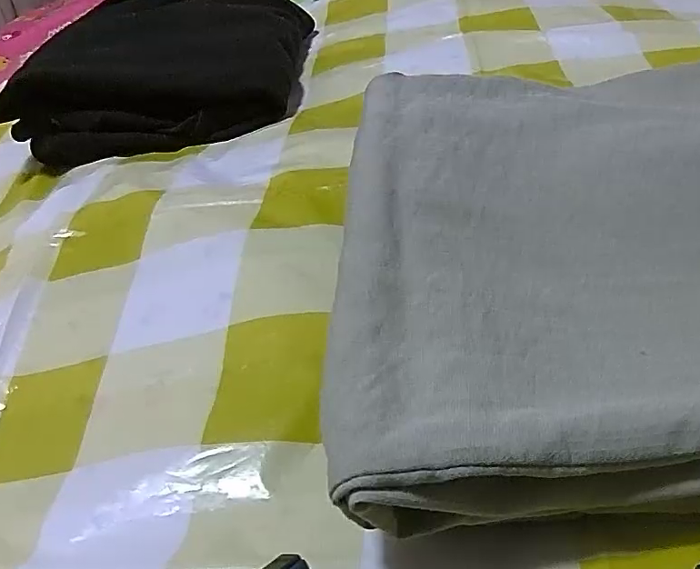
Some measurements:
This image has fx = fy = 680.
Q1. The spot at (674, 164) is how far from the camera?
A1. The spot at (674, 164) sits about 0.226 meters away.

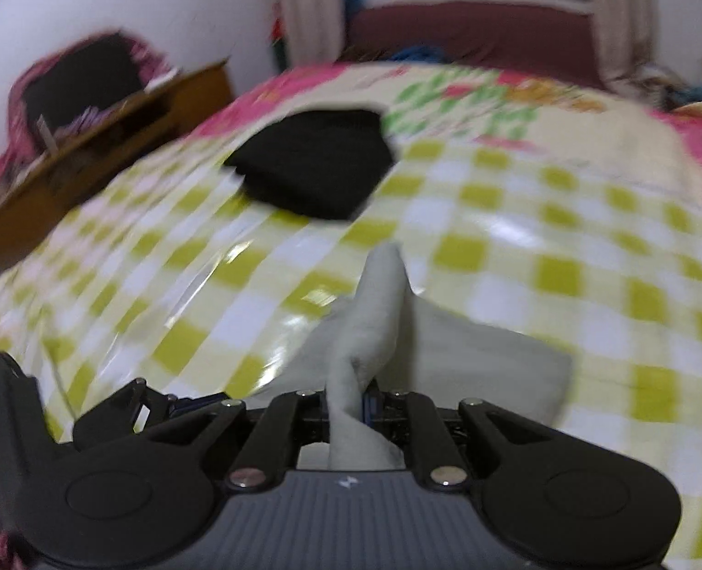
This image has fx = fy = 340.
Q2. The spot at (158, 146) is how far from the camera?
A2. The spot at (158, 146) sits about 1.208 meters away.

